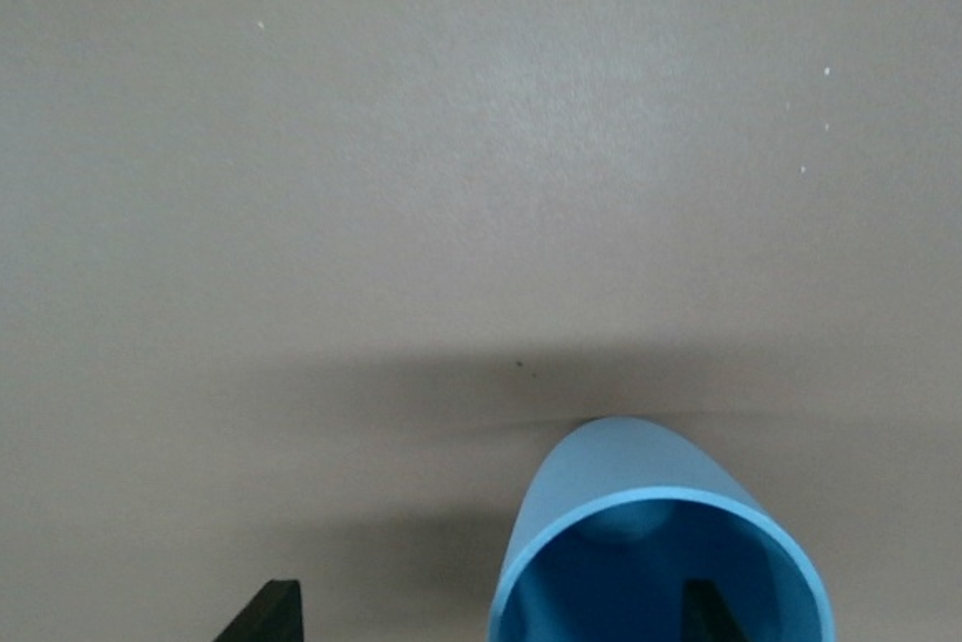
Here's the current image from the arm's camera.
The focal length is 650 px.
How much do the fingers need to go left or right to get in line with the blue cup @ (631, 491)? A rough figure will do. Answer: 3 centimeters right
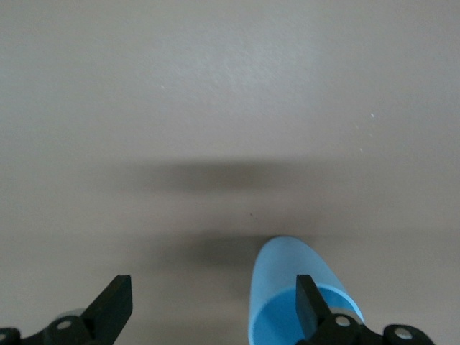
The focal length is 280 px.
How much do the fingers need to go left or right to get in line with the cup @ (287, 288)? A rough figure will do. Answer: 5 centimeters right
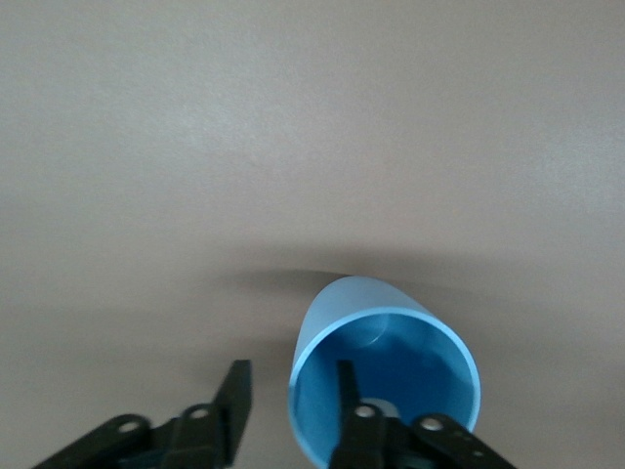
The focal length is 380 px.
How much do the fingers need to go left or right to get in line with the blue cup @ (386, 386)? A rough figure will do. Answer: 5 centimeters right
